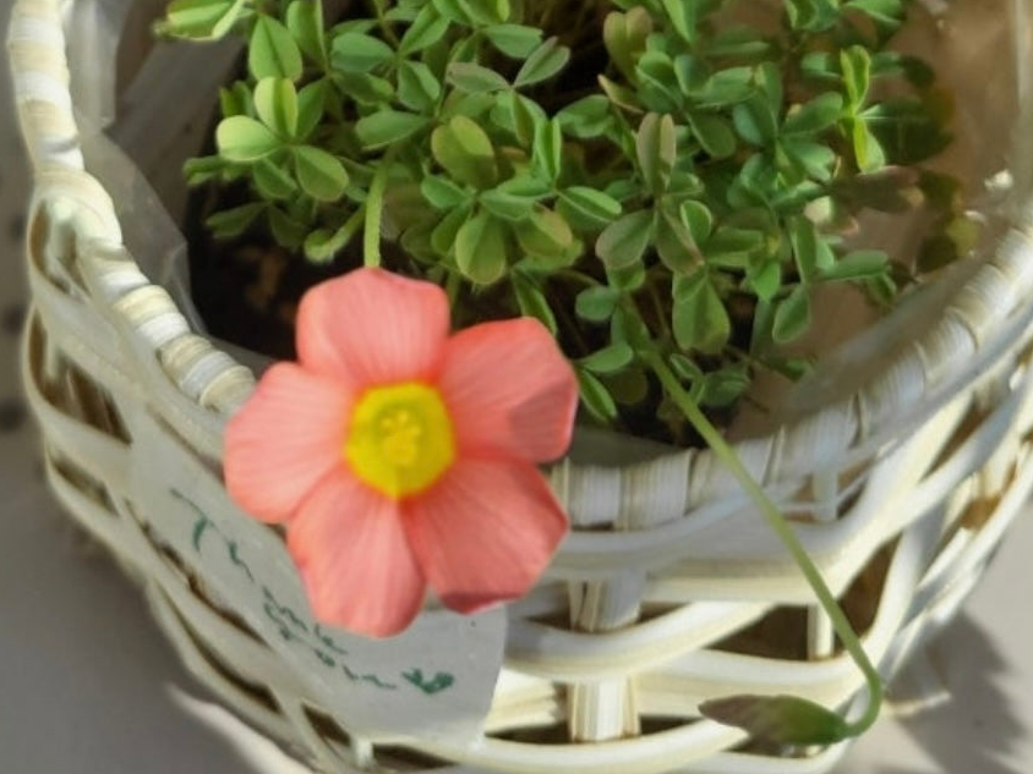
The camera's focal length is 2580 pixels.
Depth comparison between the surface at (x=463, y=484) and the oxalis plant at (x=569, y=48): which is farther?
oxalis plant at (x=569, y=48)
Range to the white plant label tag at (x=287, y=624)? Answer in cm. Roughly is fine.
32
Which one is less deep in the scene, the surface at (x=449, y=451) or the surface at (x=381, y=219)?
surface at (x=449, y=451)
Along the viewing direction, how far away is the surface at (x=240, y=125)? Answer in cm. Roughly is fine.
32
What's the spatial distance between the white plant label tag at (x=287, y=624) and the oxalis plant at (x=569, y=48)? Answer in cm. Roughly is fine.
9
Could you tell me how far apart the surface at (x=381, y=219) and the surface at (x=463, y=484) really are? Answer in cm. Roughly is fine.
6
